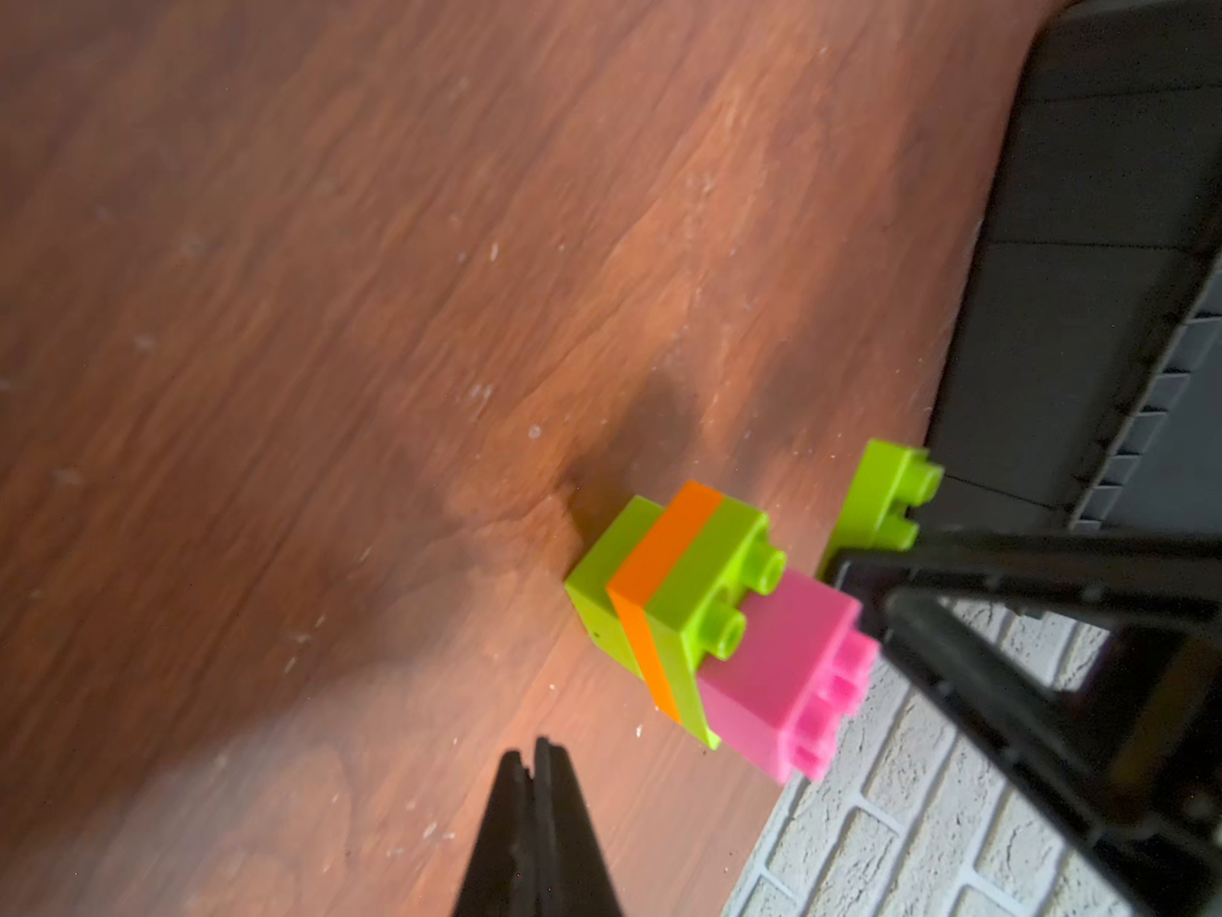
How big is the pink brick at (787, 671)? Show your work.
Real size ≈ 4.3 cm
Edges: (744, 757), (830, 588)
Apparent size = √((830 - 744)² + (757 - 588)²) = 190 px
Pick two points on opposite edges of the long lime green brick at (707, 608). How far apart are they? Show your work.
Real size ≈ 4.9 cm
Edges: (674, 697), (746, 504)
Apparent size = √((746 - 674)² + (697 - 504)²) = 206 px
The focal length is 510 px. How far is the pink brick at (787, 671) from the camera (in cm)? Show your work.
Depth = focal length · real size / apparent size = 510 · 4.3 / 190 = 11.5 cm
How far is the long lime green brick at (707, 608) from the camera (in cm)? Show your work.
Depth = focal length · real size / apparent size = 510 · 4.9 / 206 = 12.1 cm
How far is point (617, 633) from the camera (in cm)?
13.3
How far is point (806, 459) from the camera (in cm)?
23.6
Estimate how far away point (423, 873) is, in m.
0.13
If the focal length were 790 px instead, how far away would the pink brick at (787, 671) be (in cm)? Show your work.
Depth = focal length · real size / apparent size = 790 · 4.3 / 190 = 17.9 cm
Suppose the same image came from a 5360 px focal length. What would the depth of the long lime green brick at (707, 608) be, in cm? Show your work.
Depth = focal length · real size / apparent size = 5360 · 4.9 / 206 = 127.5 cm
